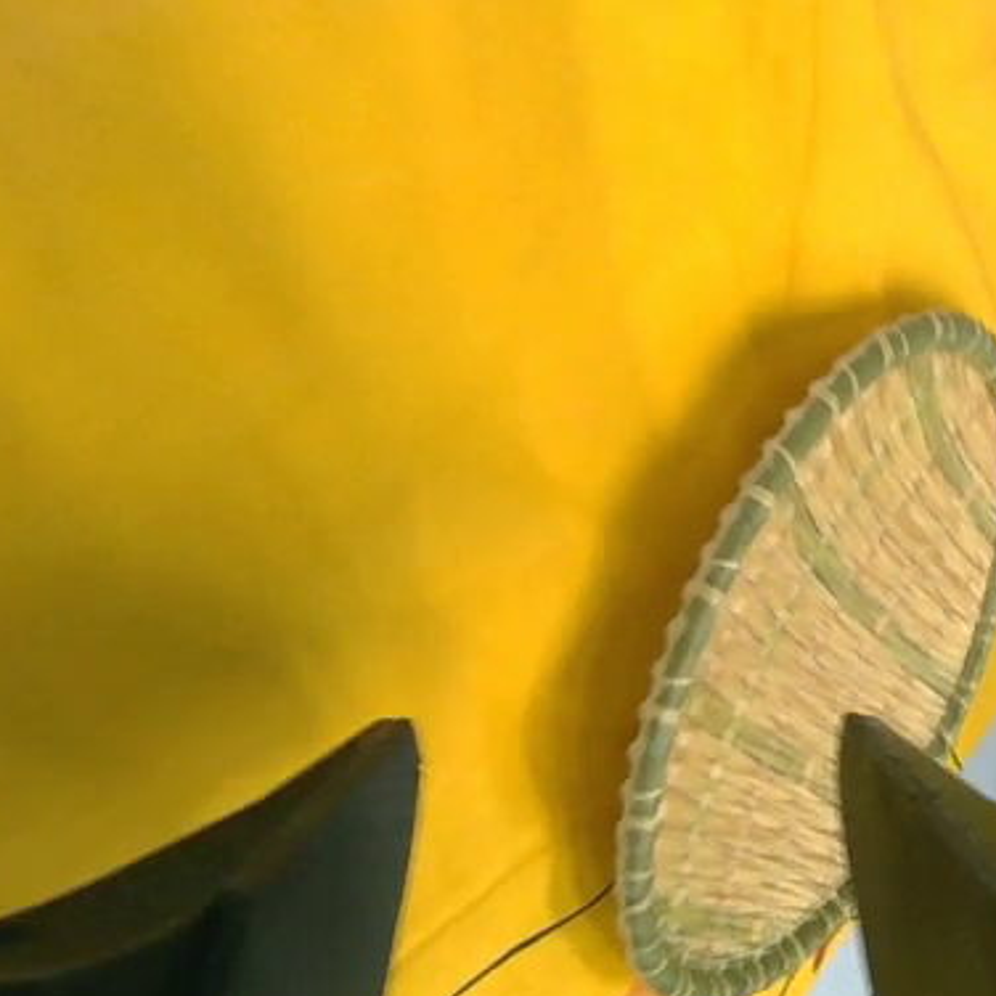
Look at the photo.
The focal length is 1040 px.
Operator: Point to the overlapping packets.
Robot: This photo doesn't show any overlapping packets.
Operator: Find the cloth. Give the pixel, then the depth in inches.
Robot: column 157, row 319, 4.4 in
